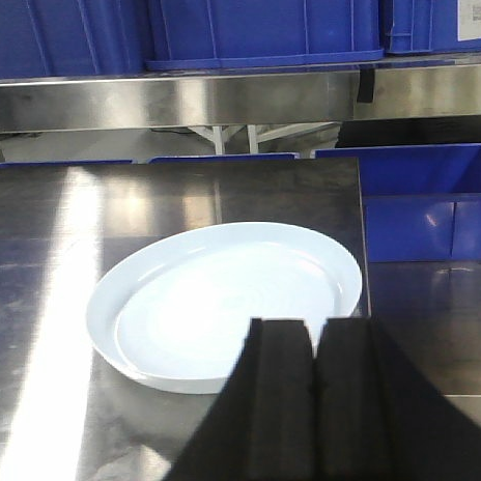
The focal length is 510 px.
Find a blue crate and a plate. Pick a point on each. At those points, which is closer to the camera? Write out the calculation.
Blue crate: pixel (209, 25), depth ≈ 73.1 cm
Plate: pixel (170, 312), depth ≈ 35.7 cm
Comparison: 35.7 < 73.1
Closer: plate
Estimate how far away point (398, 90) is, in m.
0.576
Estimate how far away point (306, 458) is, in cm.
7.5
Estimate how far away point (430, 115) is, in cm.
58.5
